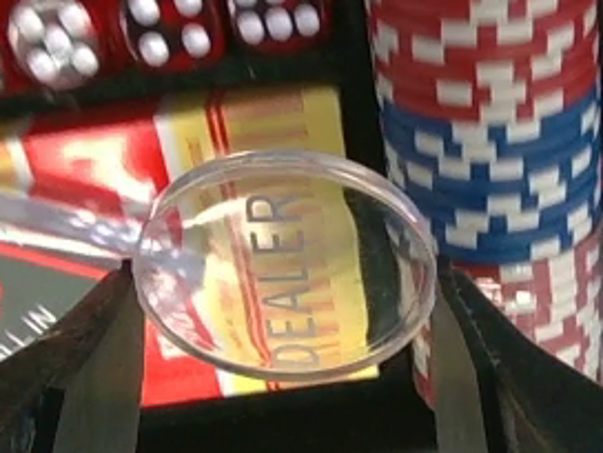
[request] how much further is the spot at [249, 385] than the spot at [227, 158] from the cam
Answer in a sentence.
[reply] The depth offset of the spot at [249, 385] relative to the spot at [227, 158] is 0.034 m.
[request] Which has more distance from the camera: the spot at [311, 438] or the spot at [502, 283]? Answer in a sentence.
[reply] In this photo, of the spot at [502, 283] and the spot at [311, 438], the more distant one is the spot at [311, 438].
[request] does the spot at [247, 252] exceed 0.33 m in distance from the camera
[reply] no
[request] How far apart, point to point, are the spot at [247, 252] and the spot at [227, 158]? Answer in a sentence.
[reply] The Euclidean distance from the spot at [247, 252] to the spot at [227, 158] measures 0.018 m.
[request] Tell me the distance from the camera to the spot at [41, 65]. Answer in a sentence.
[reply] In this image, the depth of the spot at [41, 65] is roughly 0.153 m.
